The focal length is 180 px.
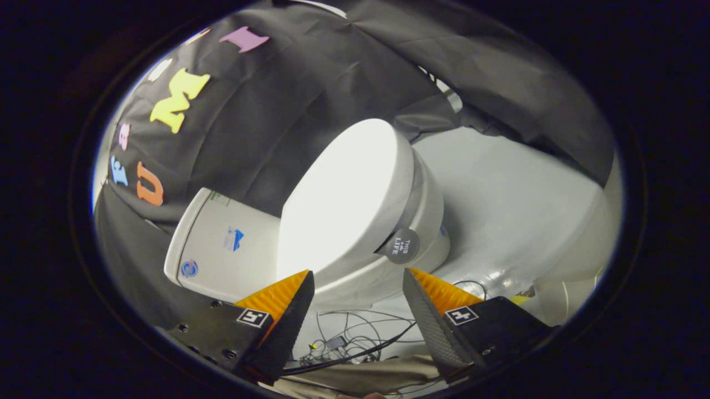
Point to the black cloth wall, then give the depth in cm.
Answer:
(288,100), 68.0 cm

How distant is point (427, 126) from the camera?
2.714 feet

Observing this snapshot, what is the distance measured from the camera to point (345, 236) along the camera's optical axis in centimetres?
23.9

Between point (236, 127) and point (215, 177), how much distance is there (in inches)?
13.52

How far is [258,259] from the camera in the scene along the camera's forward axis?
43.2 centimetres

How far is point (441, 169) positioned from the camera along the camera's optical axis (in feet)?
2.413

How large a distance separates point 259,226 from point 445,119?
100.1cm

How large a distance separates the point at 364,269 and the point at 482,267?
441mm

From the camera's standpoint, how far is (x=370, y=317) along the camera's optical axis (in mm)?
591

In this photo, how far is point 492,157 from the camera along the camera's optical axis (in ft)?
1.834

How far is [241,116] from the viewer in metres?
0.621

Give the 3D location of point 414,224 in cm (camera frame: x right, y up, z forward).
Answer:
(7.8, -3.8, 24.5)

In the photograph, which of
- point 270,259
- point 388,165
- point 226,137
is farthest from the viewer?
point 226,137

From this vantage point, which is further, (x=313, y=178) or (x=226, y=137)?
(x=226, y=137)

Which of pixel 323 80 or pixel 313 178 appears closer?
pixel 313 178

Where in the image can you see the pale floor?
[516,199]

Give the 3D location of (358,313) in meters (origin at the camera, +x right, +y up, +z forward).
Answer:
(-0.007, -0.567, 0.635)

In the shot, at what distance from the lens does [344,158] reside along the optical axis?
35.9 cm

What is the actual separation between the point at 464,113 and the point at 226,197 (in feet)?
3.727
